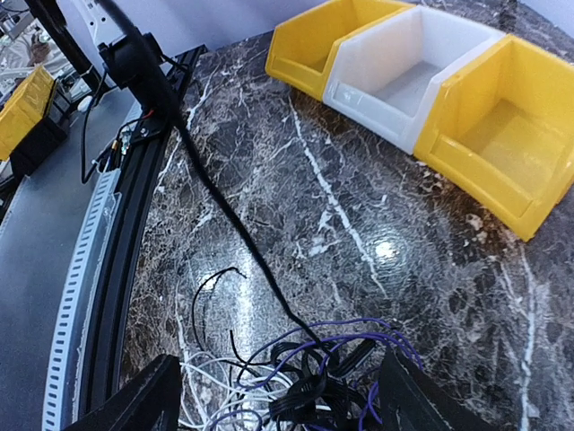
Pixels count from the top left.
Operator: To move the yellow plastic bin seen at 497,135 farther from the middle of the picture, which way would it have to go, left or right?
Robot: right
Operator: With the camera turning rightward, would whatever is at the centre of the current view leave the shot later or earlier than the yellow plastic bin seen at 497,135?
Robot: earlier
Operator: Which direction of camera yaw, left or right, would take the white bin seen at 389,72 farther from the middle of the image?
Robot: left
